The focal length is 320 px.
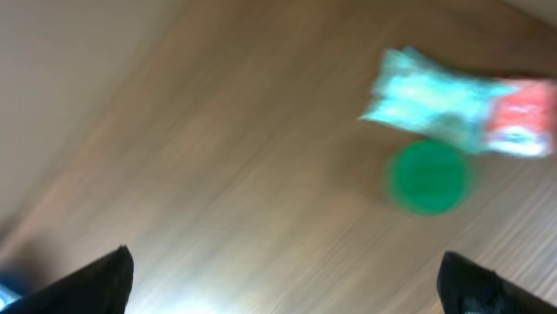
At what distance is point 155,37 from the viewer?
18.32 inches

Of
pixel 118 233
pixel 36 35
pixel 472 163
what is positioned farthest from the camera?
pixel 118 233

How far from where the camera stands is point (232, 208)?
404 mm

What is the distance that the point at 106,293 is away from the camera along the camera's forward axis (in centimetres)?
8.3

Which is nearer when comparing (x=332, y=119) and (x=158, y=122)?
(x=332, y=119)

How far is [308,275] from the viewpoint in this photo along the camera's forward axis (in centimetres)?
36.9

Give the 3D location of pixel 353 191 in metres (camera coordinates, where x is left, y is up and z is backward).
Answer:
(-0.087, -0.039, -0.366)

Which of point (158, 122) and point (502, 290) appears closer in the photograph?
point (502, 290)

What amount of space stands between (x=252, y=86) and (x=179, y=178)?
0.516 ft

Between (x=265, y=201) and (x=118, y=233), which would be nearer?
(x=265, y=201)

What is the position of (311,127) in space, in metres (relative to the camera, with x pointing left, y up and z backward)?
(-0.040, 0.036, -0.388)

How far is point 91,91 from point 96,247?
8.86 inches

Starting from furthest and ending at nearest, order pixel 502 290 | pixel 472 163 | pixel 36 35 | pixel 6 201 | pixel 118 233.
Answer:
pixel 6 201, pixel 118 233, pixel 36 35, pixel 472 163, pixel 502 290

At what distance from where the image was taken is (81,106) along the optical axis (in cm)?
46.8

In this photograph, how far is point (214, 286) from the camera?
39.9cm

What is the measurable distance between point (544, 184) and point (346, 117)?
214 mm

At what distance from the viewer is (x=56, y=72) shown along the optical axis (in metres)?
0.406

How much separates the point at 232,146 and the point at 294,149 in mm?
83

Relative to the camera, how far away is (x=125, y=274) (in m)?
0.094

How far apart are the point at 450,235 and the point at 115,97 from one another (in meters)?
0.480

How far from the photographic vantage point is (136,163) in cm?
45.0

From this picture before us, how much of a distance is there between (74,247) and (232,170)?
26.6cm

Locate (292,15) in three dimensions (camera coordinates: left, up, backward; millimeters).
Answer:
(-19, 187, -412)
